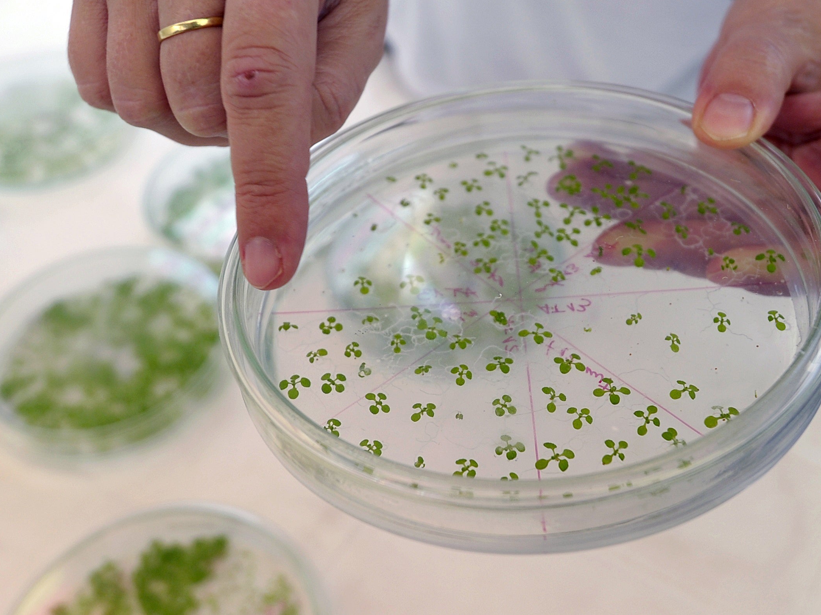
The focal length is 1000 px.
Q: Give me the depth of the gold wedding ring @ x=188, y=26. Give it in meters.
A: approximately 0.246 m
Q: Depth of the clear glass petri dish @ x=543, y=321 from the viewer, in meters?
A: approximately 0.272 m
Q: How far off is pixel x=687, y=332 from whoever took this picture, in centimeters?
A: approximately 26.9 cm
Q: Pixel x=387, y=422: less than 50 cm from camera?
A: yes
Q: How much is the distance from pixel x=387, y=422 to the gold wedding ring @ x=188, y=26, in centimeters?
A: approximately 11.1 cm
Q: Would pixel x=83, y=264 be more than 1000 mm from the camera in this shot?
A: no
